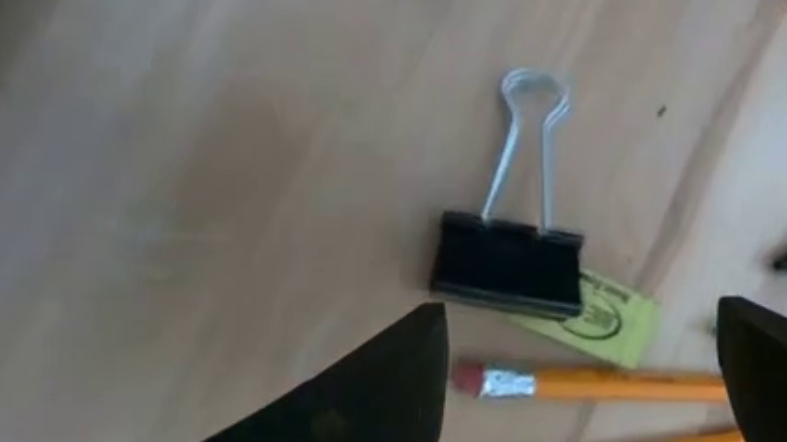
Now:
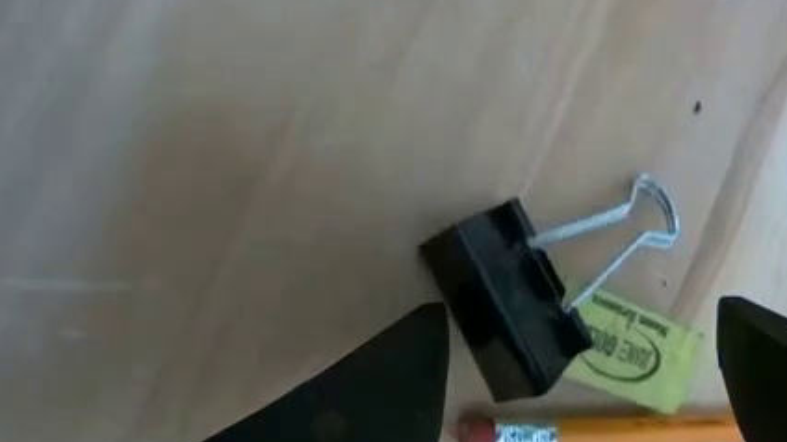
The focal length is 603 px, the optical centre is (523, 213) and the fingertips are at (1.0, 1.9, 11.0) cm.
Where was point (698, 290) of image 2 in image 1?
[659, 268]
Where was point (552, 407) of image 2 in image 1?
[529, 357]
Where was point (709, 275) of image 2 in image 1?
[669, 257]
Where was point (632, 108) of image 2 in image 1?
[605, 112]
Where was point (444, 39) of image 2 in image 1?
[451, 49]
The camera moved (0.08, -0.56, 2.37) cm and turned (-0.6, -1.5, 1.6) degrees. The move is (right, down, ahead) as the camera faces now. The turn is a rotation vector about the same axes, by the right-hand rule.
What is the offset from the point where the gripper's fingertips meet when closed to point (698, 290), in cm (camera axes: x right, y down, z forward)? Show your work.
In image 1: (659, 268)
Lens distortion: small
With the camera's turn undone = (659, 268) rotated by (0.6, 1.5, -1.6) degrees = (677, 258)
Disparity in y = 258 - 290 = -32 px
Pixels from centre = 258 - 213 = 45 px
Depth = (focal length * move down - pixels from centre * move ahead) / disparity = (603 * (-0.56) - 45 * 2.37) / (-32) = (-337.68 - 106.65) / (-32) = -444.33 / (-32) = 13.9 cm
Right of the camera = (x - centre x) * depth / focal length = (698 - 523) * 13.9 / 603 = 4.0 cm
Down from the camera = (y - centre y) * depth / focal length = (290 - 213) * 13.9 / 603 = 1.8 cm
From the fingertips = (right, down, depth) - fingertips = (4.0, 1.8, 13.9) - (1.0, 1.9, 11.0) = (3.0, -0.1, 2.9) cm
Between the fingers? no
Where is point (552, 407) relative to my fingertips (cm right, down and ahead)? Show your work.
In image 1: (529, 357)
Lens distortion: small
With the camera's turn undone = (529, 357) rotated by (0.6, 1.5, -1.6) degrees = (549, 350)
Disparity in y = 350 - 407 = -57 px
Pixels from centre = 350 - 213 = 137 px
Depth = (focal length * move down - pixels from centre * move ahead) / disparity = (603 * (-0.56) - 137 * 2.37) / (-57) = (-337.68 - 324.69) / (-57) = -662.37 / (-57) = 11.6 cm
Right of the camera = (x - centre x) * depth / focal length = (552 - 523) * 11.6 / 603 = 0.6 cm
Down from the camera = (y - centre y) * depth / focal length = (407 - 213) * 11.6 / 603 = 3.7 cm
From the fingertips = (right, down, depth) - fingertips = (0.6, 3.7, 11.6) - (1.0, 1.9, 11.0) = (-0.4, 1.8, 0.6) cm
Between the fingers? no
